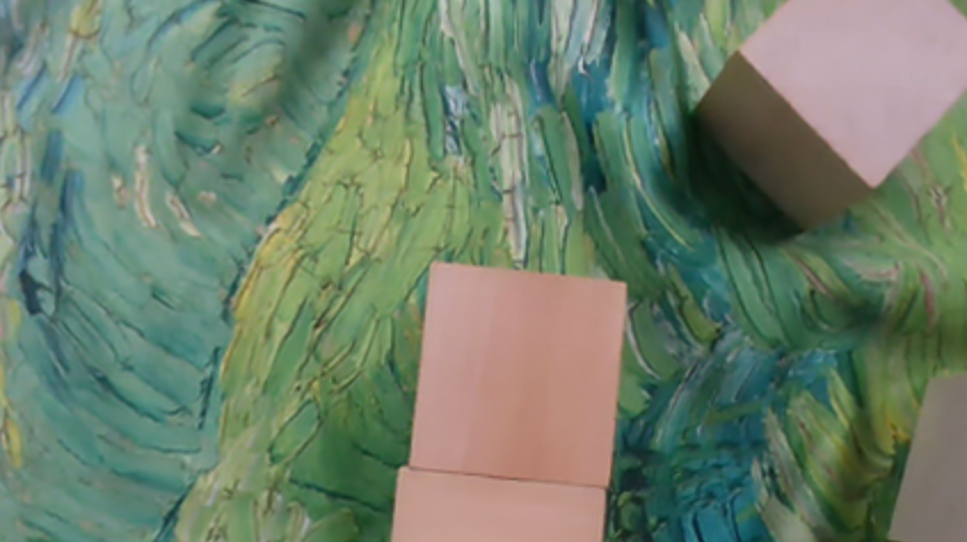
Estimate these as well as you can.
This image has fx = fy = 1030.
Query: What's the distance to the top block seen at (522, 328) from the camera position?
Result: 29.8 cm
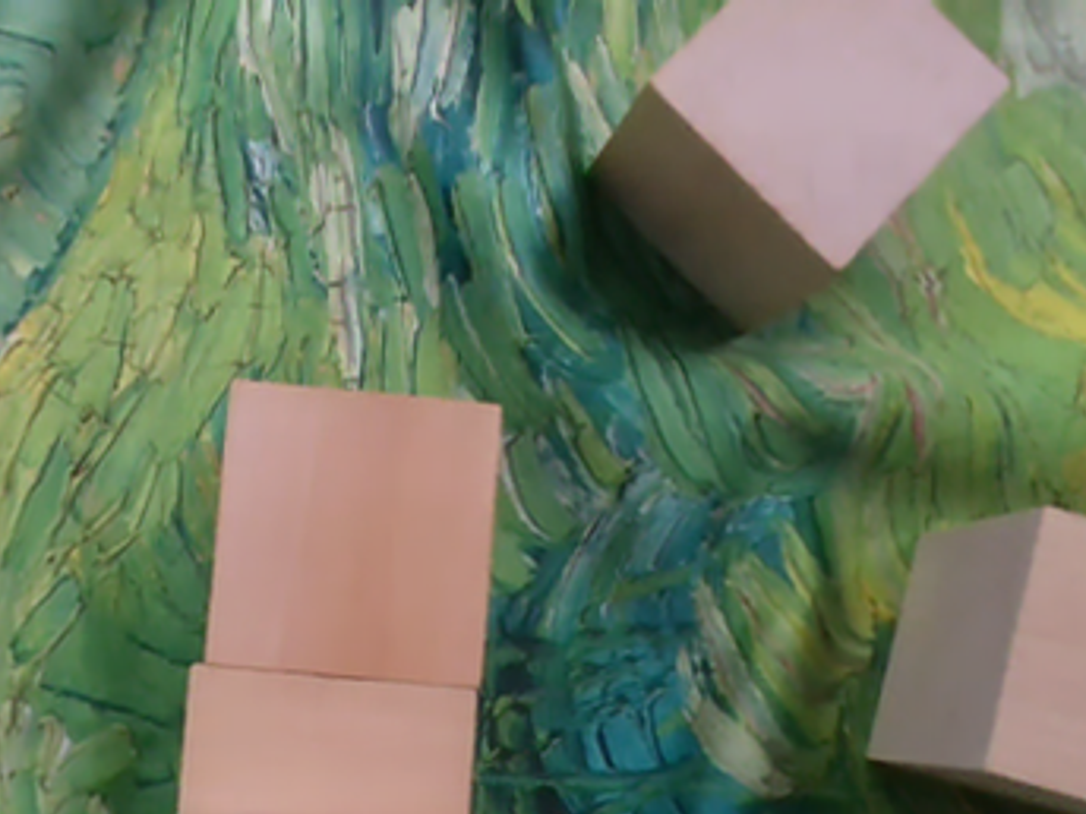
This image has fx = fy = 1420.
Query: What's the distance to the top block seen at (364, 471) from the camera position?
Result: 29.9 cm
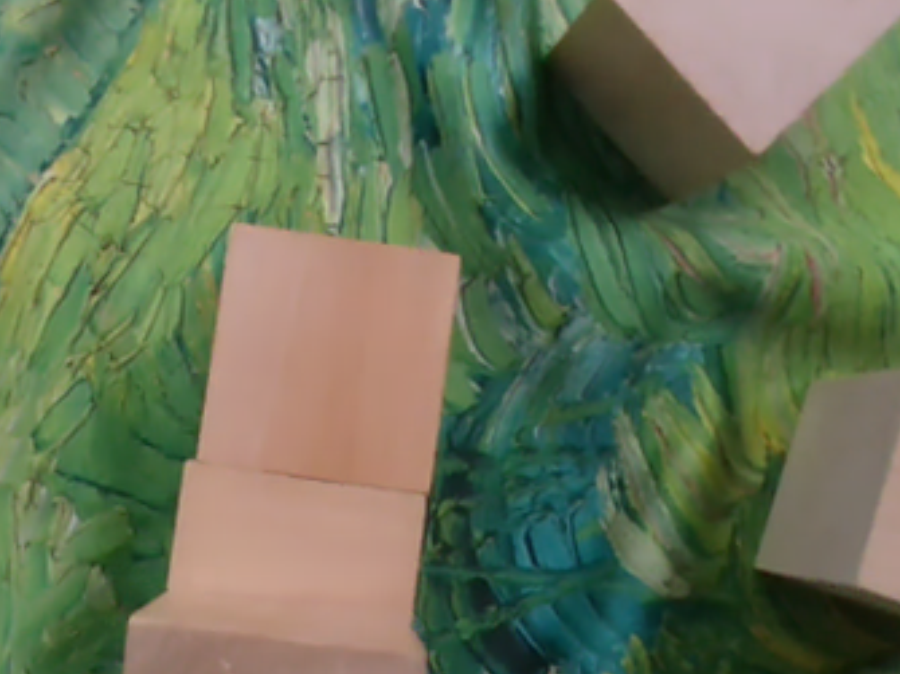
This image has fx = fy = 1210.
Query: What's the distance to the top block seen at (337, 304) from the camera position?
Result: 29.9 cm
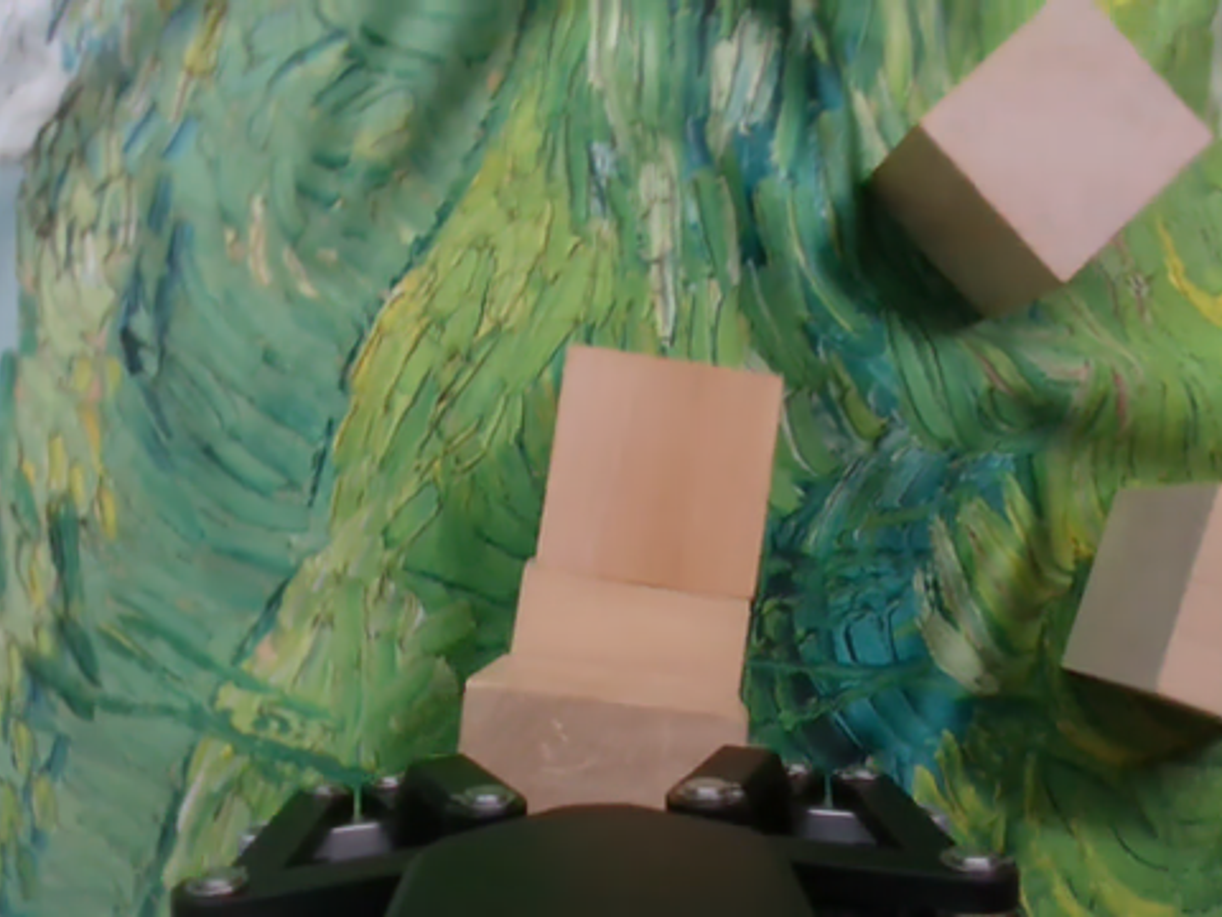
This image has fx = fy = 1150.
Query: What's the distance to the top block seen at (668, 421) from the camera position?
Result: 30.1 cm
